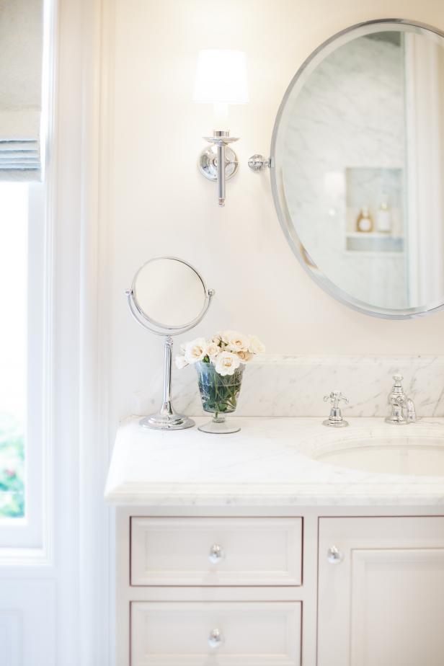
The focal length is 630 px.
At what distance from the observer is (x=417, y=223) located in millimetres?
1631

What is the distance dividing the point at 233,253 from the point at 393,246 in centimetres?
41

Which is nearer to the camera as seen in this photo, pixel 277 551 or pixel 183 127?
pixel 277 551

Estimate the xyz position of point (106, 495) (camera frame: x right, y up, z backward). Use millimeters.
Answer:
(-200, -281, -1084)

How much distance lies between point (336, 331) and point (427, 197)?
421mm

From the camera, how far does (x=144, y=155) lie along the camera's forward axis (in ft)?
5.27

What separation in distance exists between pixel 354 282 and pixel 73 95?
2.85ft

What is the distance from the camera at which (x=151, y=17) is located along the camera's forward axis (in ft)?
5.24

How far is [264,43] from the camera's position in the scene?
161 cm

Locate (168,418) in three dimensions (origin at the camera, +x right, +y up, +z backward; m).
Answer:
(-0.13, -0.20, -1.49)

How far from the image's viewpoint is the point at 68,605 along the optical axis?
5.45 ft

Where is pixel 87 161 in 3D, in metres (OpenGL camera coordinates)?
(-0.34, 0.43, -1.59)

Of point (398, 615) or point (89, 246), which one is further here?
point (89, 246)

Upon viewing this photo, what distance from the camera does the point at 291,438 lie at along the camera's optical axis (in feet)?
4.65

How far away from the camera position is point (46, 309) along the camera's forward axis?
1632 mm

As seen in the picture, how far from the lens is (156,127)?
5.27 ft

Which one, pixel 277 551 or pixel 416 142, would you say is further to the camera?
pixel 416 142

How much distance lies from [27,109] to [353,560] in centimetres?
128

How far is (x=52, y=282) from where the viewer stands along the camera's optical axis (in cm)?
162

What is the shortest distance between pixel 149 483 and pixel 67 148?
935 mm

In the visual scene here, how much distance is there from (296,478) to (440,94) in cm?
109
